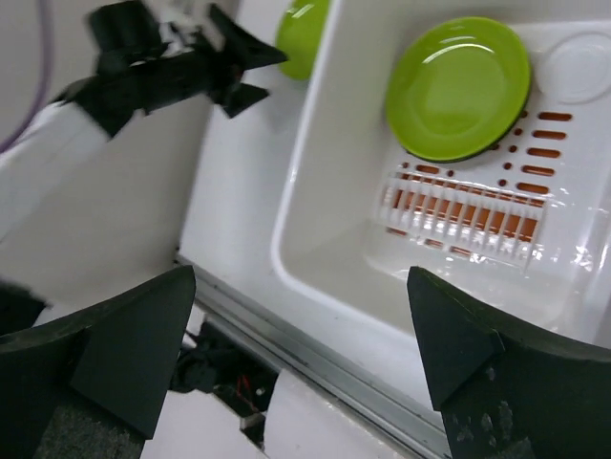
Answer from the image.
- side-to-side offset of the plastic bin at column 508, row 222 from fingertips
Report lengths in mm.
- Right 205 millimetres.
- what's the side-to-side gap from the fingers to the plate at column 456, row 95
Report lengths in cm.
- Right 15.8 centimetres.
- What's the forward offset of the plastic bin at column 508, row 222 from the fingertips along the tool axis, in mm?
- 172 millimetres.
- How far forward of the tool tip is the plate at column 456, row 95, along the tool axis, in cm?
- 28.7 centimetres.
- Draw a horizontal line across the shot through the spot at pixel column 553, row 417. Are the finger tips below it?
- No.
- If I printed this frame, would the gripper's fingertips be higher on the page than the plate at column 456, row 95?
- No.
